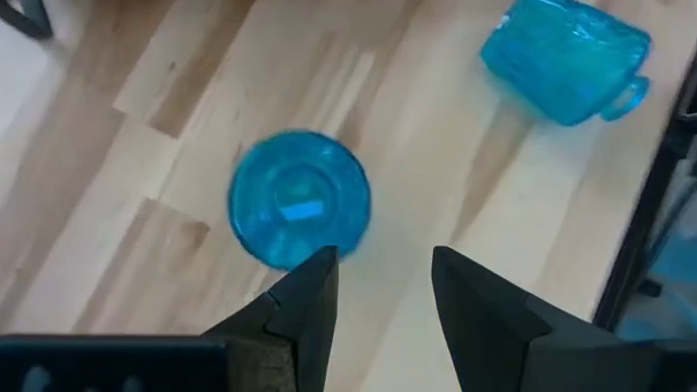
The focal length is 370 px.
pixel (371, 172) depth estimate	25.4 centimetres
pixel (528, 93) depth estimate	24.4 centimetres
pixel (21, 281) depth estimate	22.1 centimetres
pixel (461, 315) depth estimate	8.4 centimetres
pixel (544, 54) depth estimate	22.6 centimetres
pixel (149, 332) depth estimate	23.0 centimetres
